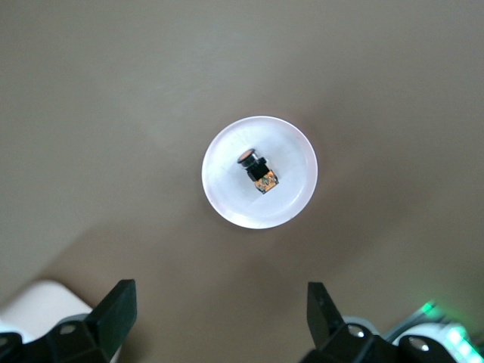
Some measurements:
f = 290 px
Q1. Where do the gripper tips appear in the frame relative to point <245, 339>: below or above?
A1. above

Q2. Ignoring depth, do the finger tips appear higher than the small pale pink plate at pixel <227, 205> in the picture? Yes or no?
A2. no

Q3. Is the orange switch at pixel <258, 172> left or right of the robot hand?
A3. right

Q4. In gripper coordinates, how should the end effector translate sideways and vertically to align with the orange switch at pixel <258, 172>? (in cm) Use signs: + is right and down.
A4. (3.6, -4.2)

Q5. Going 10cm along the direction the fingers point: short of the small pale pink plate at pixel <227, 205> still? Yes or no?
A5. yes

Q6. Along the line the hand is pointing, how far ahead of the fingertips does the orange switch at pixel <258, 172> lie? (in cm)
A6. 29.8

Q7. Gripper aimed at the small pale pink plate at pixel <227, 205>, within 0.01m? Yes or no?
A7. no

